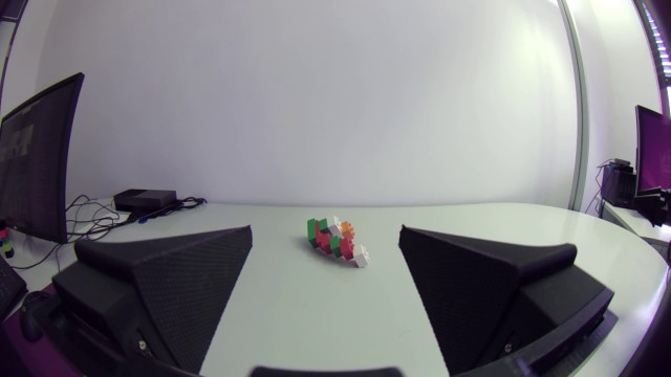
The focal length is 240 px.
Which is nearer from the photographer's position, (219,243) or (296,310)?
(219,243)

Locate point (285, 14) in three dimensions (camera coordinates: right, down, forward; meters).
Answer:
(-0.135, -0.546, 0.695)

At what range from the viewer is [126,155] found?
775mm

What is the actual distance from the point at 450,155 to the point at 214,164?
85.0cm

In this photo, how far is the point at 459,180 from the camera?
0.80 meters

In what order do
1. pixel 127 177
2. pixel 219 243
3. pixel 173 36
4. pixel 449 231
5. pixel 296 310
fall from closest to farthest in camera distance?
pixel 219 243, pixel 296 310, pixel 449 231, pixel 173 36, pixel 127 177

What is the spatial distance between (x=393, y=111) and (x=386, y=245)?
45.2 centimetres

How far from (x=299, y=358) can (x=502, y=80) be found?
1.10 m

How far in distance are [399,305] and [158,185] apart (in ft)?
3.07

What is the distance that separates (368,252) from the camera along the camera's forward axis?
1.585 feet

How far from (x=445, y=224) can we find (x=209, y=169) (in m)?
0.80

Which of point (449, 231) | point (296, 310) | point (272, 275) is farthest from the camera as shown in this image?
point (449, 231)

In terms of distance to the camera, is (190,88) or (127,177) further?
(127,177)

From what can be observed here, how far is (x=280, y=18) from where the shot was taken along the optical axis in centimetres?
69.8

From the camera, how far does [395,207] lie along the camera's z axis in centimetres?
77.7

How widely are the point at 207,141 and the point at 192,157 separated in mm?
87

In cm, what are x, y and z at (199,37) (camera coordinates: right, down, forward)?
(-46.6, -49.9, 70.0)

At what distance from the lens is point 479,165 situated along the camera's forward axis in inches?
31.14

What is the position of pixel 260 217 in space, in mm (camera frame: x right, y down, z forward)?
(-191, 139, 686)

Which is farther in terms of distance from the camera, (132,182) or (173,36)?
(132,182)

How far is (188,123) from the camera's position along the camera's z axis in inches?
29.80

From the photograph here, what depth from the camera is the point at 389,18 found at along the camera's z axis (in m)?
0.70

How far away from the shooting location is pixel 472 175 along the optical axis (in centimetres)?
79.7
